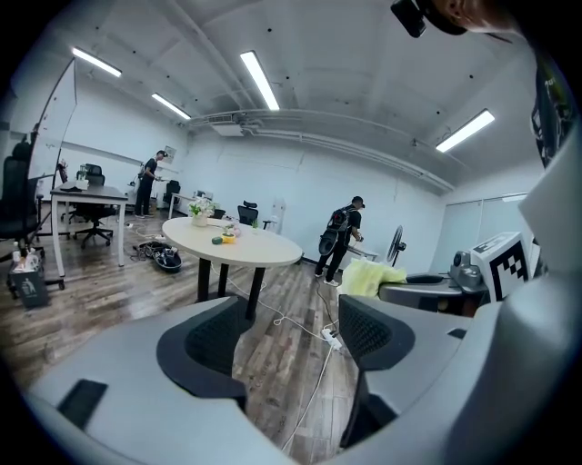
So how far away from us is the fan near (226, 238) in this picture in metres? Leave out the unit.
0.72
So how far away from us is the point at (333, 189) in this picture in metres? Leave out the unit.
3.23
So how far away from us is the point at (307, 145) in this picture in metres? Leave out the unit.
3.31
